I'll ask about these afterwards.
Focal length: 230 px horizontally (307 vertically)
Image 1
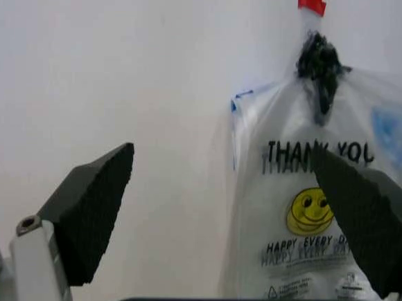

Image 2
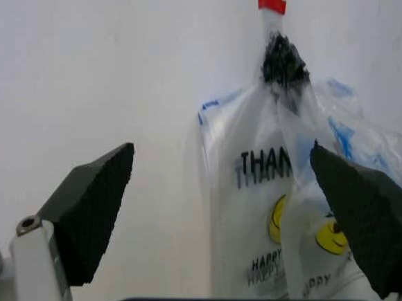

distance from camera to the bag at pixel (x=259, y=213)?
39.8 centimetres
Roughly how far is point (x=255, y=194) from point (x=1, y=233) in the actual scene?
40.5 centimetres
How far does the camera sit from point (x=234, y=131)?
36.6 centimetres
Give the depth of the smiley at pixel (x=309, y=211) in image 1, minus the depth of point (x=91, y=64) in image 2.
8.7 centimetres
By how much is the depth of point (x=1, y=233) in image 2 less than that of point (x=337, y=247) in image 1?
11.6 centimetres
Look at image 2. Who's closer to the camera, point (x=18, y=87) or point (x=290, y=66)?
Point (x=18, y=87)
